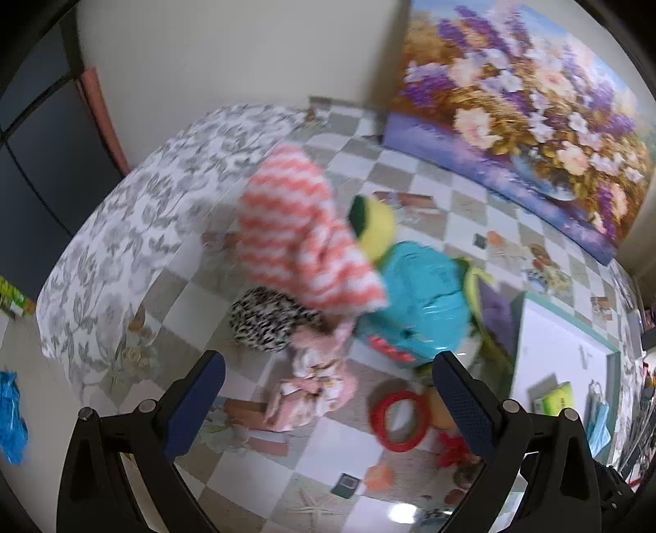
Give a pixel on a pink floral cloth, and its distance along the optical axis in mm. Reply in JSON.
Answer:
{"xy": [316, 386], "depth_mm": 194}

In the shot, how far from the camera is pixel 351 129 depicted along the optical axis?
43.3cm

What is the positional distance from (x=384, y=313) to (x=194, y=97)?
0.840m

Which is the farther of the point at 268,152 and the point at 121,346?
the point at 268,152

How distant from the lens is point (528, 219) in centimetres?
33.6

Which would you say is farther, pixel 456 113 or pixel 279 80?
pixel 279 80

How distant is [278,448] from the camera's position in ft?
0.620

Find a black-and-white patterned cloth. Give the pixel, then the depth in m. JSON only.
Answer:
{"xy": [263, 324], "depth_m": 0.221}

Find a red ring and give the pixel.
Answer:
[396, 420]

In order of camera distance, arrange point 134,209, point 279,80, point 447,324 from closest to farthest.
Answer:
point 447,324 < point 134,209 < point 279,80

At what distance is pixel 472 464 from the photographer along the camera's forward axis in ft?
0.569

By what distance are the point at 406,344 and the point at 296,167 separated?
15.0 cm

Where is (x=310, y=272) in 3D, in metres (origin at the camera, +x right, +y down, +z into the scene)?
(-0.010, -0.006, 0.165)

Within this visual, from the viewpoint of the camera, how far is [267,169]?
0.177 meters

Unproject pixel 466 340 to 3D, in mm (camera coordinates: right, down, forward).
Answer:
(113, 47, 177)

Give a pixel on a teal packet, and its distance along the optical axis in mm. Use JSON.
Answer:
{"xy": [418, 304], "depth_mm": 167}

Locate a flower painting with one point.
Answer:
(521, 111)

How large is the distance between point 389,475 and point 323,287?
18.5cm

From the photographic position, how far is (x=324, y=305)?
18.5cm

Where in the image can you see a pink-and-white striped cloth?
(295,242)

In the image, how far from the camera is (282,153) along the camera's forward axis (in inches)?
7.15

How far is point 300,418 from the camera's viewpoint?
0.184 m

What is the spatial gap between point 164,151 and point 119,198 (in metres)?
0.155
